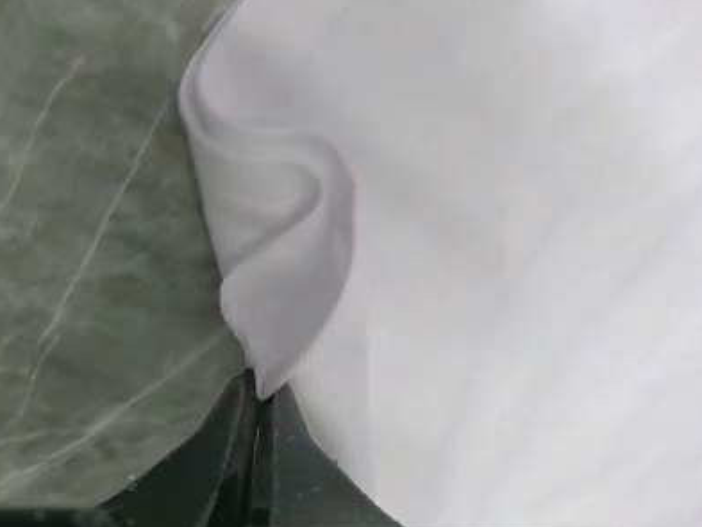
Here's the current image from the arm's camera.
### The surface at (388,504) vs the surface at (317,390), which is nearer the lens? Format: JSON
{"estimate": "surface at (317,390)"}

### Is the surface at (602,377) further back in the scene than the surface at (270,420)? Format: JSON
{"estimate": true}

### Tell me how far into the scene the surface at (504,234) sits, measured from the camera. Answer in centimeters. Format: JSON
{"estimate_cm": 22.3}

